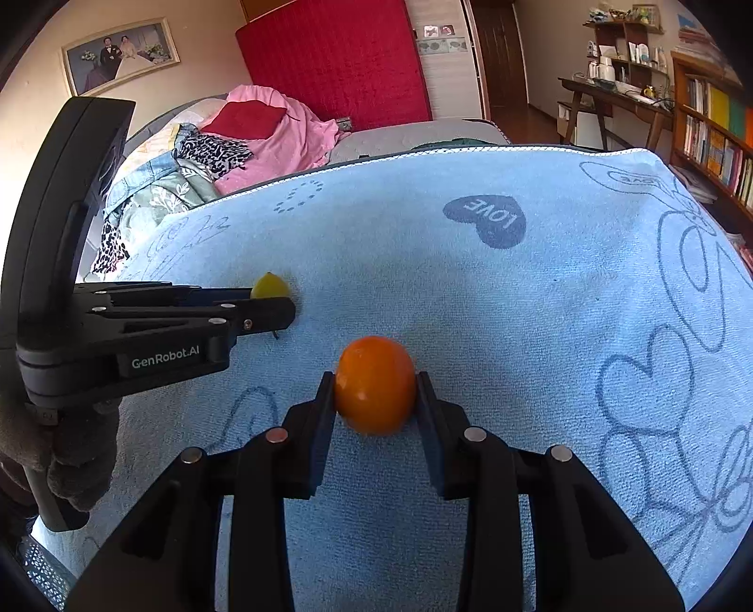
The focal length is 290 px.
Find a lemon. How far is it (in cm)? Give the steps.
Pixel: (269, 285)
Edge pixels: (253, 286), (288, 284)
Span in pixels = √((288 − 253)² + (286 − 284)²) = 35 px
True span ≈ 2.1 cm
Depth = focal length × true span ÷ span in pixels = 290 × 2.1 ÷ 35 = 17.4 cm
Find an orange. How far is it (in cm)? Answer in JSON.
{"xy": [375, 383], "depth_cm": 10.3}
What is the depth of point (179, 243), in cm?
31.0
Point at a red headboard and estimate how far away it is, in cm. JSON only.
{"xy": [334, 61], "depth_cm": 201.9}
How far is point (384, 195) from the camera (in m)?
0.257
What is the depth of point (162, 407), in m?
0.153
